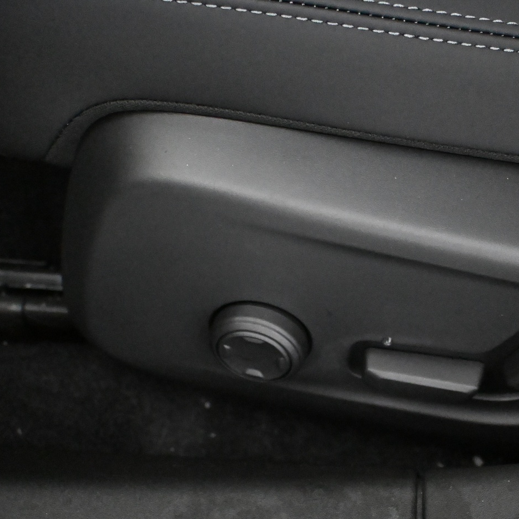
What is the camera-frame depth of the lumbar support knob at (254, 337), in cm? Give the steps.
Edge pixels: (212, 341), (309, 341)
True size across the line of sight: about 4.9 cm
Apparent size = 309 - 212 = 97 px
Focal length: about 970 px
Depth = focal length * true size / apparent size = 970 * 4.9 / 97 = 49.0 cm
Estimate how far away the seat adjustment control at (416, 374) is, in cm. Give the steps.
Edge pixels: (363, 367), (480, 382)
True size across the line of sight: about 6.2 cm
Apparent size = sqrt((480 - 363)^2 + (382 - 367)^2) = 118 px
Depth = focal length * true size / apparent size = 970 * 6.2 / 118 = 51.0 cm
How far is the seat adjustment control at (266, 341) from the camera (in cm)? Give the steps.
Edge pixels: (212, 341), (309, 341)
True size across the line of sight: about 4.9 cm
Apparent size = 309 - 212 = 97 px
Depth = focal length * true size / apparent size = 970 * 4.9 / 97 = 49.0 cm
